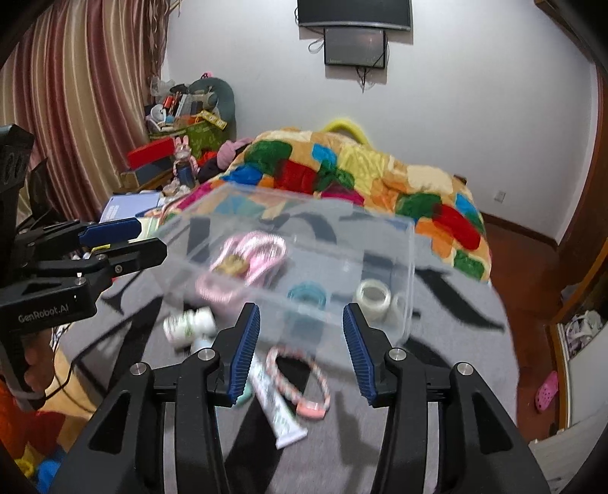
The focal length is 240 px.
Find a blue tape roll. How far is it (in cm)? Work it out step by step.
Location: (306, 294)
Opposite edges: (292, 287), (326, 299)
Span in the image = √((326 − 292)² + (299 − 287)²) = 36 px
True span ≈ 3.7 cm
Distance from the camera = focal length × true span / span in the image = 240 × 3.7 / 36 = 24.7 cm
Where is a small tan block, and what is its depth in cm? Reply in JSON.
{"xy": [229, 263], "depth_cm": 24.5}
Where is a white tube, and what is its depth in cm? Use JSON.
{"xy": [275, 402], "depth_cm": 15.3}
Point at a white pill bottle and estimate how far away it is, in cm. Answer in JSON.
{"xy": [189, 325], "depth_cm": 19.3}
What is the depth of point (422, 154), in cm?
140.8
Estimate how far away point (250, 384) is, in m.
0.176
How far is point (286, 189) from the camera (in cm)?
73.3
